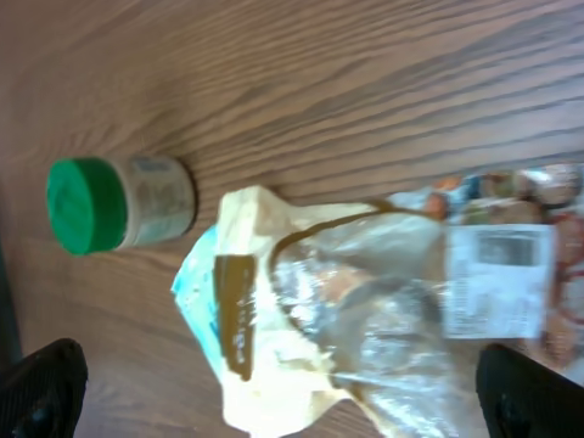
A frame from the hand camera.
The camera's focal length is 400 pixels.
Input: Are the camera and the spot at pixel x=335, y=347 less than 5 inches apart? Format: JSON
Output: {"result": false}
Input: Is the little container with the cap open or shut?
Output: It looks shut, with its cap on.
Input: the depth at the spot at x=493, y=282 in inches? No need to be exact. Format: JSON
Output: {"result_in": 7}
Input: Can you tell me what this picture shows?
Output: A small container and some crumpled, shiny packaging rest on a brown wood-grain surface, with dark gripper tips at the bottom corners.
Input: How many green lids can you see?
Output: Just one.
